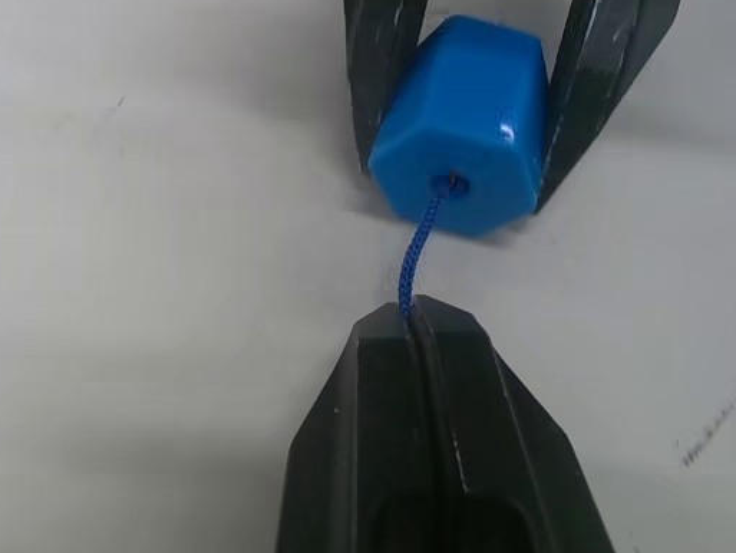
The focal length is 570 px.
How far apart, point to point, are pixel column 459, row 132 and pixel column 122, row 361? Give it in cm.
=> 6.8 cm.
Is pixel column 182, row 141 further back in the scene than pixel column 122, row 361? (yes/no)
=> Yes.
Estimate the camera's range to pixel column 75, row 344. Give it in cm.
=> 9.6 cm.
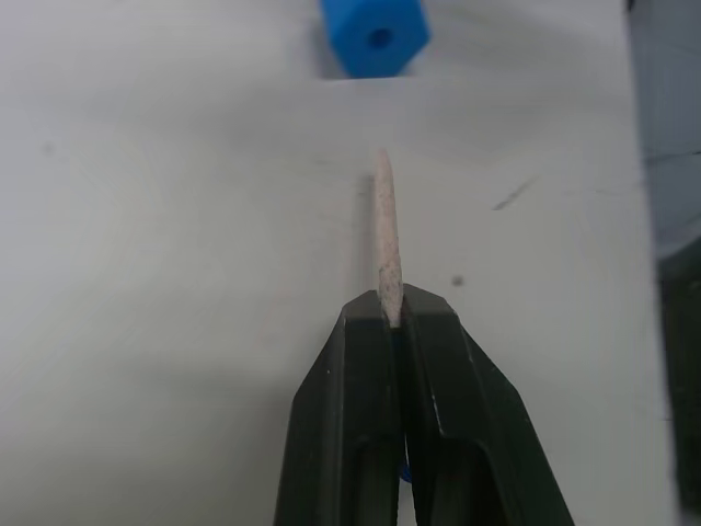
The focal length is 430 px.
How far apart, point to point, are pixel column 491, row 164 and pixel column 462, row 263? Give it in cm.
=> 3.4 cm.
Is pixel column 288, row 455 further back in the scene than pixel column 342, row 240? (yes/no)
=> No.
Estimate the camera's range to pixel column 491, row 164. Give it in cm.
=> 12.4 cm.
